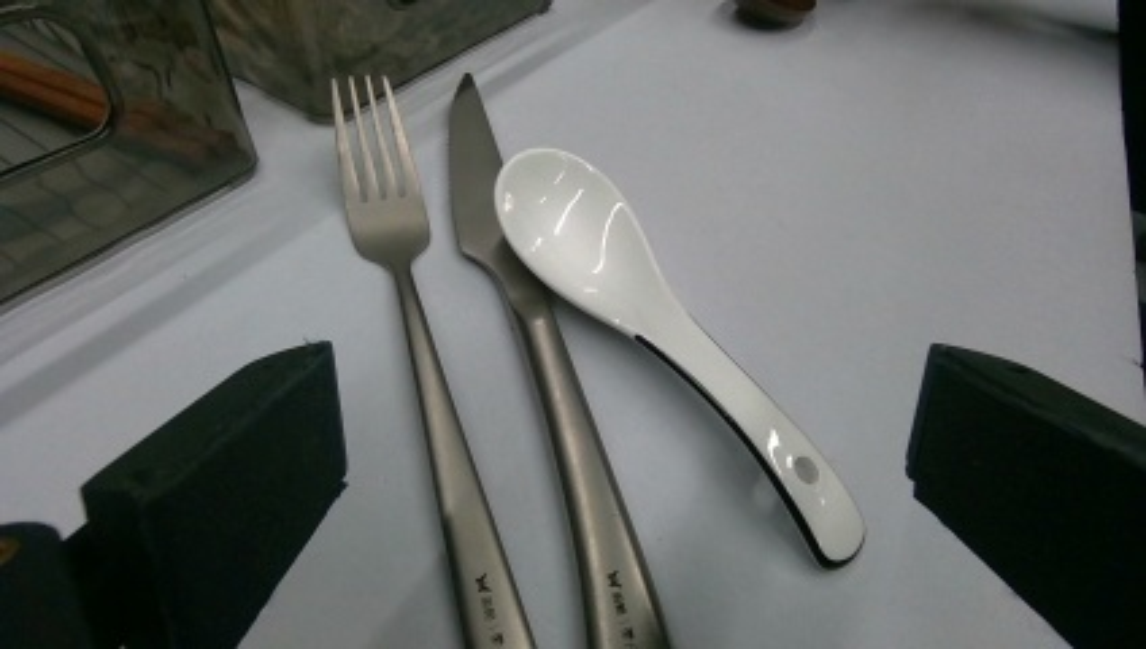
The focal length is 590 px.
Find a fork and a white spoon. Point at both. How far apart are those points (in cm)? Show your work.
Fork: at (387, 220), depth ≈ 18.0 cm
White spoon: at (566, 217), depth ≈ 17.0 cm
Gap in the image plane ≈ 5.5 cm
Depth gap = 18.0 - 17.0 = 1.0 cm
Total distance = sqrt(gap in the image plane^2 + depth gap^2) = sqrt(5.5^2 + 1.0^2) = 5.6 cm
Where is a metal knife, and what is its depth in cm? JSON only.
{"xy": [617, 596], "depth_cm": 11.7}
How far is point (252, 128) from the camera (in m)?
0.207
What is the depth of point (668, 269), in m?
0.186
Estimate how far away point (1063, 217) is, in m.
0.230
